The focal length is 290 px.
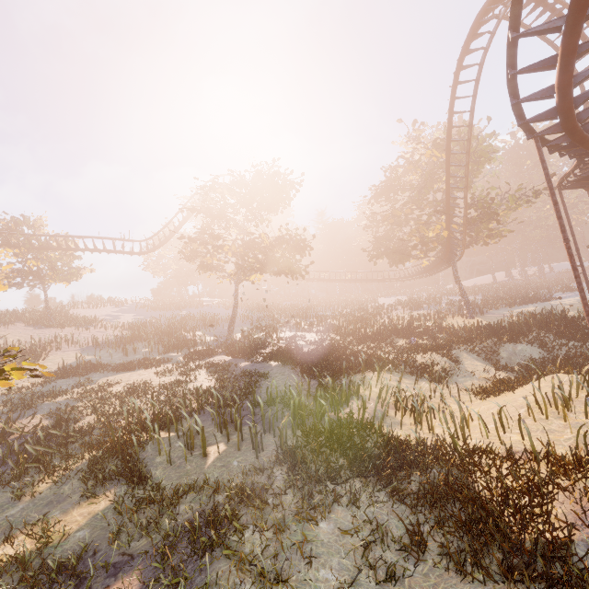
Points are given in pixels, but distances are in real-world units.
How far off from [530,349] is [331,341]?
13.0 metres

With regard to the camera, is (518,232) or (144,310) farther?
(518,232)

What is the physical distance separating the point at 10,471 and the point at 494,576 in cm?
1159

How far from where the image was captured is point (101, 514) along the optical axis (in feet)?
20.5

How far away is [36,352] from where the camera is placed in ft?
75.4

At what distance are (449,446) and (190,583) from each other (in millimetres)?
6325

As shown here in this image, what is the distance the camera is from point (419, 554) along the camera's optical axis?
492cm

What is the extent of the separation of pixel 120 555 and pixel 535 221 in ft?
255

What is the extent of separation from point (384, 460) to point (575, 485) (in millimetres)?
3761

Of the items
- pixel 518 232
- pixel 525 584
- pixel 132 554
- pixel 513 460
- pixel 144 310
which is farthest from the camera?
pixel 518 232

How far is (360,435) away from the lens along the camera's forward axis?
862cm

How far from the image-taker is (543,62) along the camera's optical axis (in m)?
7.87

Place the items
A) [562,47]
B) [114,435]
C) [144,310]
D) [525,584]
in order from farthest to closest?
[144,310] > [114,435] > [562,47] > [525,584]

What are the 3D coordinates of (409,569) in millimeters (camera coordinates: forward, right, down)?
(4969, 1949, 4635)

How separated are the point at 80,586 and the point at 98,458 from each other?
14.3 ft

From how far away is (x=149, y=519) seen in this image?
619 centimetres

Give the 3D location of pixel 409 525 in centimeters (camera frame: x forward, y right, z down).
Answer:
(596, 234, 468)

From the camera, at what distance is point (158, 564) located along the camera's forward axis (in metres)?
4.77

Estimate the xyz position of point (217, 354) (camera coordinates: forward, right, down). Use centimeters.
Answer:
(2233, -583, 457)

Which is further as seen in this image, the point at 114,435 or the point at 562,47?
the point at 114,435

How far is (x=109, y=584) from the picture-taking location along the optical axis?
188 inches

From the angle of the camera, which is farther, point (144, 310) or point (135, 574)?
point (144, 310)

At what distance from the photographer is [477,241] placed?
33.1 meters
